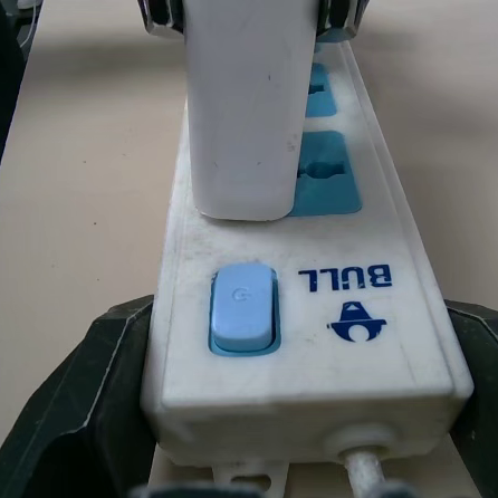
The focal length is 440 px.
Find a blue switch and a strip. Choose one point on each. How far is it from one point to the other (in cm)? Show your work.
Blue switch: pixel (241, 306), depth ≈ 8.0 cm
Strip: pixel (287, 336), depth ≈ 7.9 cm
Gap in the image plane ≈ 1.0 cm
Depth gap = 8.0 - 7.9 = 0.1 cm
Straight-line distance = √(gap in the image plane² + depth gap²) = √(1.0² + 0.1²) = 1.0 cm
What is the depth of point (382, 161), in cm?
10.9
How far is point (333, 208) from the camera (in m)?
0.098
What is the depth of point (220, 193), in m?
0.092
